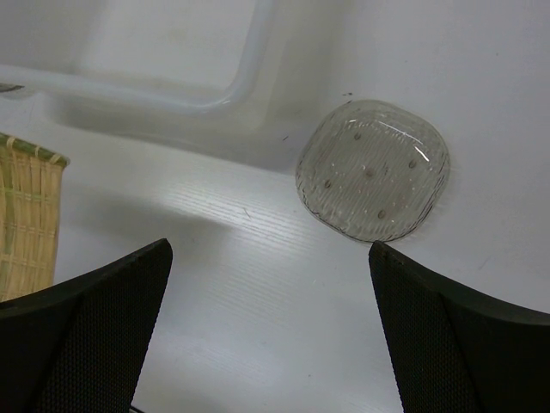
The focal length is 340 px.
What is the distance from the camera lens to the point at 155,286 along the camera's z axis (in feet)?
0.43

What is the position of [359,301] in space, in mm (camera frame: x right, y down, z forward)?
(77, 98, 339)

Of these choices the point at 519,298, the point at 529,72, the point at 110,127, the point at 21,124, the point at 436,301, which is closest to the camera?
the point at 436,301

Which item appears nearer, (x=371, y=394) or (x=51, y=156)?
(x=51, y=156)

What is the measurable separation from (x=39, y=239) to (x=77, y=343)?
221 millimetres

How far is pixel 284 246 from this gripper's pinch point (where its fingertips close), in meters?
0.22

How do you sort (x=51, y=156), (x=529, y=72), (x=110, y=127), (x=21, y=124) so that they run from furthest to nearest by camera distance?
(x=21, y=124) > (x=110, y=127) > (x=529, y=72) > (x=51, y=156)

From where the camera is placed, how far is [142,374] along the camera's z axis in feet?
1.24

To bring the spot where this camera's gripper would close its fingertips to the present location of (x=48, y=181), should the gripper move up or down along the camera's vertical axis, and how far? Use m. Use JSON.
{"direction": "up", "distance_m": 0.035}

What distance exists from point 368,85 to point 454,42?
0.10 m

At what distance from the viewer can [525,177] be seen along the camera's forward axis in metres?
0.33

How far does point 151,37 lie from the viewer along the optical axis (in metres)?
0.47

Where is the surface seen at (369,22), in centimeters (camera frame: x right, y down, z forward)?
(10.3, -21.4, 39.5)

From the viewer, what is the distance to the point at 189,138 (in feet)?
1.39

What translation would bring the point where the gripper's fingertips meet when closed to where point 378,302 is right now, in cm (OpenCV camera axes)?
(4.4, 2.0, -1.4)

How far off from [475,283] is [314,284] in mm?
154

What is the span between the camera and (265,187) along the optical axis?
386mm

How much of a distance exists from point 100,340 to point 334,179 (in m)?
0.30

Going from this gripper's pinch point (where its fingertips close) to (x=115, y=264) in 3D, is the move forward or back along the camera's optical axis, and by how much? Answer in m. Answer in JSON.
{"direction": "back", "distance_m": 0.037}

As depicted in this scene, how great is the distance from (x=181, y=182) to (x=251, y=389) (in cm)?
24.5

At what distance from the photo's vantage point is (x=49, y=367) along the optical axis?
0.07m

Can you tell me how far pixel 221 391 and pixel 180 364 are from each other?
0.06m

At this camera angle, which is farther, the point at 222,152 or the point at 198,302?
the point at 222,152

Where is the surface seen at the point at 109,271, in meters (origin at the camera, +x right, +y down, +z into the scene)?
(-0.053, 0.021, 0.103)

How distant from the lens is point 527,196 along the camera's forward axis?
1.053 ft

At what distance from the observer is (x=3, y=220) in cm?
25.6

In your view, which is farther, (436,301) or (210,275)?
(210,275)
